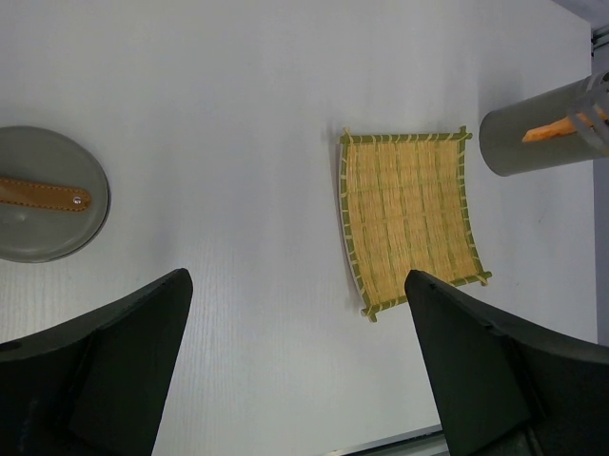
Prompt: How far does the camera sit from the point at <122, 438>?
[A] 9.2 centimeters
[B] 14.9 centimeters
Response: A

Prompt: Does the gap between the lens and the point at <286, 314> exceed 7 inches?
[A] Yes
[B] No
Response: A

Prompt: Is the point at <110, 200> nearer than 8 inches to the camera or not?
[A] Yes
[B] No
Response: B

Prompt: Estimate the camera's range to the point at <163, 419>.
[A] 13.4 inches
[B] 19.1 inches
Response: A

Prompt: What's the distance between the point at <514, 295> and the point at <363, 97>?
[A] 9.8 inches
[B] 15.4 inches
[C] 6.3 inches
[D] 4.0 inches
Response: B

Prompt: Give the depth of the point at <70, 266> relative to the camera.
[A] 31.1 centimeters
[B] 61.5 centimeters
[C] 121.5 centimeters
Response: A

